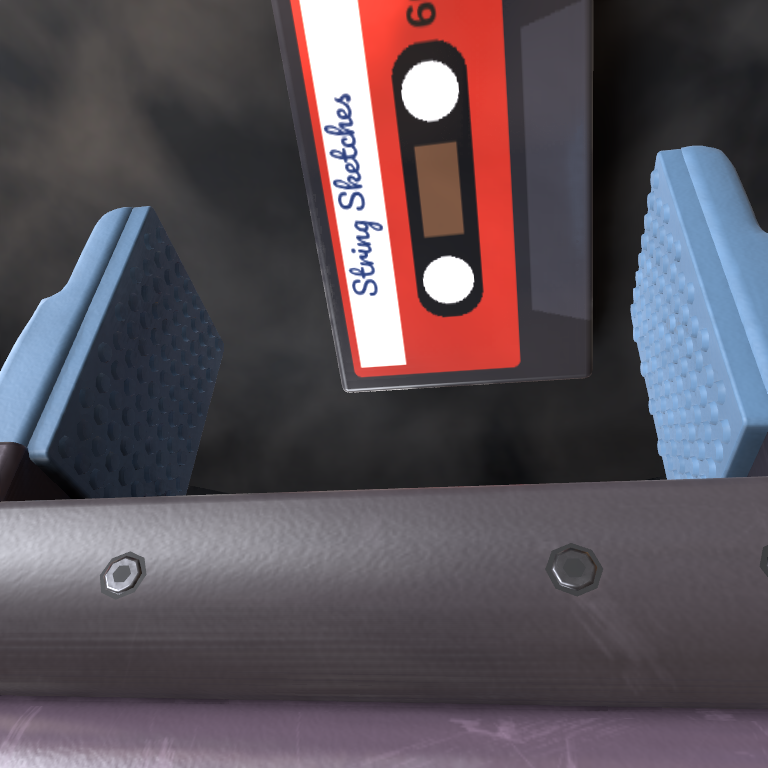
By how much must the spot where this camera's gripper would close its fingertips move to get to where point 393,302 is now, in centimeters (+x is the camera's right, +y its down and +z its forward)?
(-0.2, 0.3, 4.0)

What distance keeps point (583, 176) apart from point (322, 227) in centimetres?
5.9

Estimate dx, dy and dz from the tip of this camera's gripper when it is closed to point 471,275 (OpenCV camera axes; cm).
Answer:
(1.7, -0.3, 3.4)

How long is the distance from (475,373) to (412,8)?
8.3 centimetres

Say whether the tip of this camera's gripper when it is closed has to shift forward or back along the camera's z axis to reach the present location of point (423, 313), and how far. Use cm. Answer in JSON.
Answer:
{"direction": "forward", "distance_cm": 4.0}

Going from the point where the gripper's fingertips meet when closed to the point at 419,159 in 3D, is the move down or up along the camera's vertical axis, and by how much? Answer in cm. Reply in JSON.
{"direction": "up", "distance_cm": 2.7}

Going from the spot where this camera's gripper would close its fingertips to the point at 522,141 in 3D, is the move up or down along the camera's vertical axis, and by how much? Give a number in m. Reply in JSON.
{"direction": "up", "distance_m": 0.029}

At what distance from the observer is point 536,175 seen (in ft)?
0.50

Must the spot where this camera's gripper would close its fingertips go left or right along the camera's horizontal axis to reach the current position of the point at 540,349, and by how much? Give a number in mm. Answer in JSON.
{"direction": "right", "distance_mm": 34}

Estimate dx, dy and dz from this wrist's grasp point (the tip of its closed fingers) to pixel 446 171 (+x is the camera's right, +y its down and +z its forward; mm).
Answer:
(10, -24, 24)

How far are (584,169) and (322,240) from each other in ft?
0.20

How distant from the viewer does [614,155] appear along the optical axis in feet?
0.52

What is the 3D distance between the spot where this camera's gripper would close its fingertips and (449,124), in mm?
39

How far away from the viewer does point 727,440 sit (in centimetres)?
8.1

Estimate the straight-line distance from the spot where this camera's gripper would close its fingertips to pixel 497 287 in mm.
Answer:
41

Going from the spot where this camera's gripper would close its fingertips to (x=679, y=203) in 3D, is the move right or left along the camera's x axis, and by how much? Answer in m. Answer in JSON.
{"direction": "right", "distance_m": 0.038}

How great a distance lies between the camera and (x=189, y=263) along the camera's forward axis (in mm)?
183

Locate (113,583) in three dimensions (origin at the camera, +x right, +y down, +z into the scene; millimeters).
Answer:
(-26, 19, 68)

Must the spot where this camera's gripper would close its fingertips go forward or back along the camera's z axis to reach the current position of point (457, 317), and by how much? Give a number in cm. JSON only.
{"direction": "forward", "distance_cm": 3.9}

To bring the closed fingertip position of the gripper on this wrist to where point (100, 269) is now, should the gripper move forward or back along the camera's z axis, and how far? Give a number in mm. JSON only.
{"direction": "back", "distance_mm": 18}
